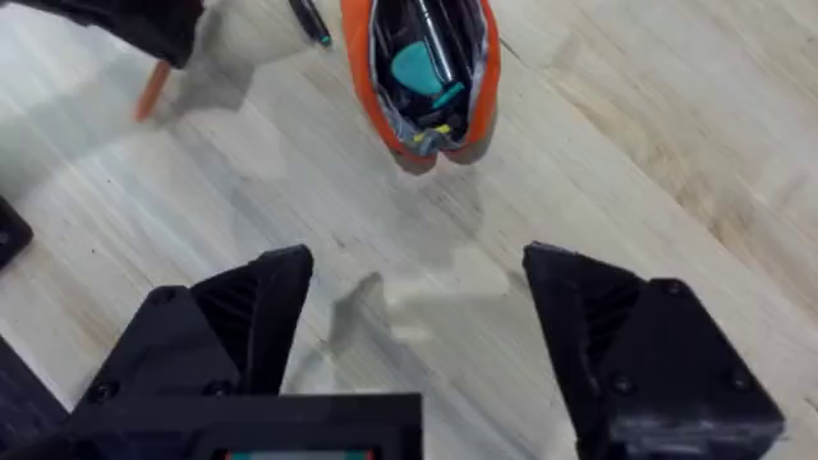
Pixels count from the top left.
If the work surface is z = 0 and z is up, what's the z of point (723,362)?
27.9 centimeters.
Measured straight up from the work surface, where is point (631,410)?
28.6 centimeters.
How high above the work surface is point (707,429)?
28.9 centimeters.
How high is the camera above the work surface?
36.8 centimeters.
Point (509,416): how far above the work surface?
0.0 centimeters.
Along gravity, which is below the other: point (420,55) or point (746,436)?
Point (420,55).
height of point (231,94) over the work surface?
0.0 centimeters.
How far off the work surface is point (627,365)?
27.8 centimeters.
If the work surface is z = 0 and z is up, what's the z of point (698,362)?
27.9 centimeters.
